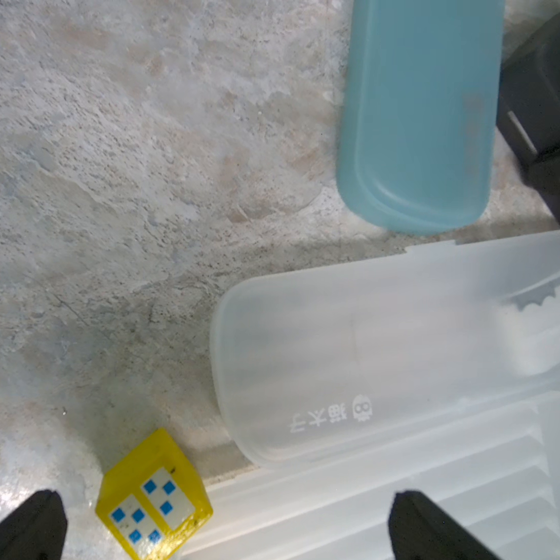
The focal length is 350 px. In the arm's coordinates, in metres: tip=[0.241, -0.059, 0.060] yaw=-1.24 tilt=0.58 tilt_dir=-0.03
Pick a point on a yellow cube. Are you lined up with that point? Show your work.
Yellow cube: at (153, 503)
Where the gripper would land: (200, 444)
Error right in the image ≈ -0.020 m
Error up in the image ≈ -0.009 m
Image right, in the arm's axes = (cos(yaw), sin(yaw)) = (cos(-1.24), sin(-1.24)) = (0.325, -0.946)
Image up, in the arm's axes = (-sin(yaw), cos(yaw)) = (0.946, 0.325)
Move = error right × image right + error up × image up = -0.020 × (0.325, -0.946) + (-0.009) × (0.946, 0.325) = (-0.015, 0.016) m
Target = tip + move = (0.241, -0.059) + (-0.015, 0.016) = (0.226, -0.043) m
Length of the move = √((-0.015)² + 0.016²) = 0.022 m
Lined up (within 0.02 m)? 0.022 ≥ 0.02, so no
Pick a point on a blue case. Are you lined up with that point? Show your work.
Blue case: at (423, 80)
Where the gripper would land: (200, 444)
Error right in the image ≈ 0.104 m
Error up in the image ≈ 0.156 m
Image right, in the arm's axes = (cos(yaw), sin(yaw)) = (cos(-1.24), sin(-1.24)) = (0.325, -0.946)
Image up, in the arm's axes = (-sin(yaw), cos(yaw)) = (0.946, 0.325)
Move = error right × image right + error up × image up = 0.104 × (0.325, -0.946) + 0.156 × (0.946, 0.325) = (0.181, -0.048) m
Target = tip + move = (0.241, -0.059) + (0.181, -0.048) = (0.422, -0.107) m
Length of the move = √(0.181² + (-0.048)²) = 0.187 m
Lined up (within 0.02 m)? 0.187 ≥ 0.02, so no
